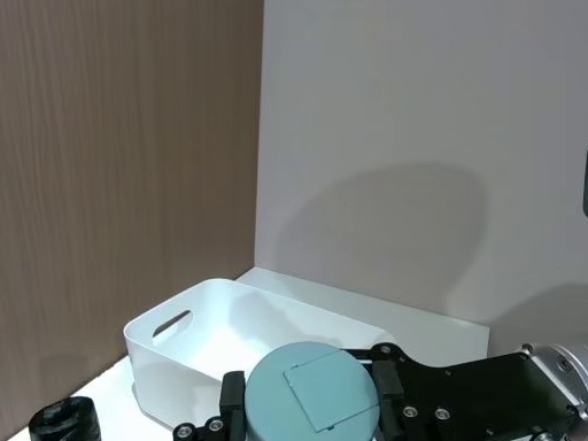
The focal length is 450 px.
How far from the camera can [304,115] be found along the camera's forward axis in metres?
0.850

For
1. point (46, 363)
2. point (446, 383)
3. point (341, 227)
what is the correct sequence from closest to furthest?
point (446, 383) → point (46, 363) → point (341, 227)

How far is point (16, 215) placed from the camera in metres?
0.477

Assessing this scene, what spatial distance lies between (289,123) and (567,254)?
52.7 centimetres

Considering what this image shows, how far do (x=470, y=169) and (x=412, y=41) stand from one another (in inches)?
8.92

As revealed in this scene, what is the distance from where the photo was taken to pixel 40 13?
0.462 m

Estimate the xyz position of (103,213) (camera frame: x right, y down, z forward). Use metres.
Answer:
(-0.248, -0.010, 0.588)

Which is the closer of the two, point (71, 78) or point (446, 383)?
point (446, 383)

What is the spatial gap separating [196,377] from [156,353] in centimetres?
5.7

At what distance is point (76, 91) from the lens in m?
0.516

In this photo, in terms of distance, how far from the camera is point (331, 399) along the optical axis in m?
0.163

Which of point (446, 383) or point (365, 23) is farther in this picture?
point (365, 23)

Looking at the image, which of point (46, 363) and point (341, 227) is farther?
point (341, 227)

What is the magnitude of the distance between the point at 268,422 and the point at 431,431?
0.187 feet

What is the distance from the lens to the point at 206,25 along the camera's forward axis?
27.60 inches

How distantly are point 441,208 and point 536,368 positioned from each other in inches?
22.25

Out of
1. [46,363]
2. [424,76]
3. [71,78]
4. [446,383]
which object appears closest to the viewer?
[446,383]

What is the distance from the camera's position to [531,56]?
675mm

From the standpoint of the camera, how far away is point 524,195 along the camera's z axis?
72.5 centimetres

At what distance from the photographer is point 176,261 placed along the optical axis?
749mm

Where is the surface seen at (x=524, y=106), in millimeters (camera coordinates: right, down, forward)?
(351, -174, 694)

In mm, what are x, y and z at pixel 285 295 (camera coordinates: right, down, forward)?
(-17, 147, 882)

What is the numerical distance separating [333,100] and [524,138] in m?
0.320
